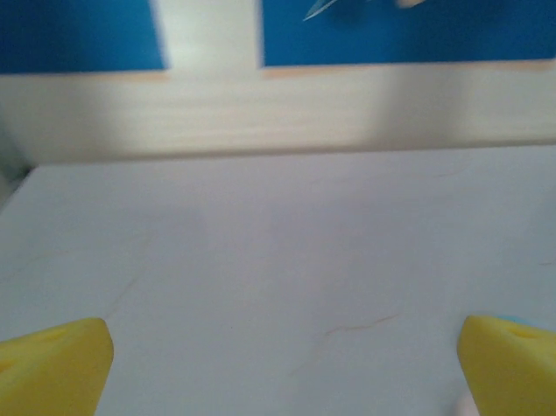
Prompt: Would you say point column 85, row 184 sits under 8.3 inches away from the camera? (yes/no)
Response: No.

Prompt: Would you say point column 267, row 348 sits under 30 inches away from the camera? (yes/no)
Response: Yes.

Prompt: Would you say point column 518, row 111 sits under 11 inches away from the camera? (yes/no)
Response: No.

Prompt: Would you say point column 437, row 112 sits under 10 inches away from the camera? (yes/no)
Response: No.

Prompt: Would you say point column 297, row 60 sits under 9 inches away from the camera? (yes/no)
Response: No.

